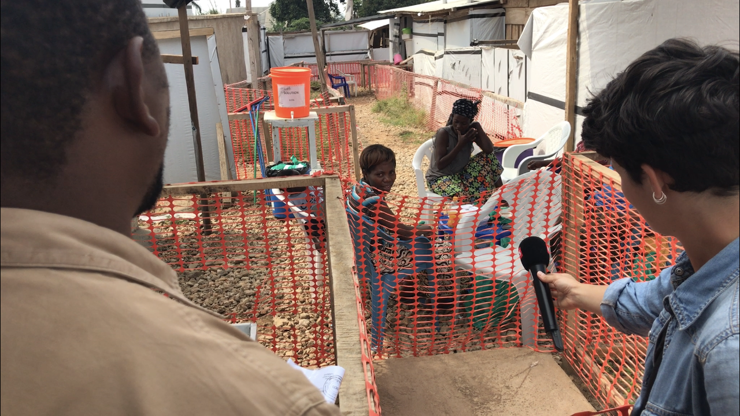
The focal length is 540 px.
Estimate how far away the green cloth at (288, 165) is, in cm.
558.6
